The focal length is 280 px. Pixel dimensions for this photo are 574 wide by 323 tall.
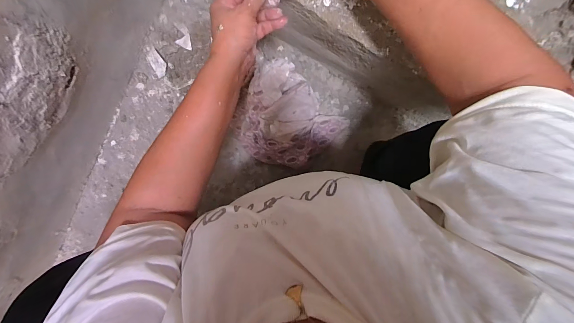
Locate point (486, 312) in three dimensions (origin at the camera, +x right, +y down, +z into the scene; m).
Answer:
(0.123, 0.093, 0.170)

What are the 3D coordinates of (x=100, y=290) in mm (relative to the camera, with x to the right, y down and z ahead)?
(-146, 101, 216)

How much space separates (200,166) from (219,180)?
0.295 m

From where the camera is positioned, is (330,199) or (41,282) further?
(41,282)

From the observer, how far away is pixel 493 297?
0.558 feet

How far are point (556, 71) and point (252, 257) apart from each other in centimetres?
30.7

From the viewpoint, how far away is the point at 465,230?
0.209 meters

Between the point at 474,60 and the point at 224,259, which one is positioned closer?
the point at 224,259

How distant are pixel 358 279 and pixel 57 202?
0.586 m

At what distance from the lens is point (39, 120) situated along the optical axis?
1.256ft

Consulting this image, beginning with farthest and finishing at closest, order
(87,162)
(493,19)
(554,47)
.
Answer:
(87,162), (554,47), (493,19)

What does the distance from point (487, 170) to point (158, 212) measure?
32.4 cm

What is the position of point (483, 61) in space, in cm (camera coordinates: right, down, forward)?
(18.1, -9.2, 25.4)

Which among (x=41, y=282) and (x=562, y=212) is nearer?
(x=562, y=212)

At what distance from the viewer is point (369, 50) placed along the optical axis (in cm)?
39.1

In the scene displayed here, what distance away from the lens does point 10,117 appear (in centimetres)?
33.8

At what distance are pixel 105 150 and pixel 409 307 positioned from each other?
629mm

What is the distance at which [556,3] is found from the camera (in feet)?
1.215

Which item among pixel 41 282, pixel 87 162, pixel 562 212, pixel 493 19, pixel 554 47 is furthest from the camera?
pixel 87 162

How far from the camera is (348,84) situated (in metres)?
0.609

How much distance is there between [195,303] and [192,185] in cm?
15.8

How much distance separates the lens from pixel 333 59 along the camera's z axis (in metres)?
0.522

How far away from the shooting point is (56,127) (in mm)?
425
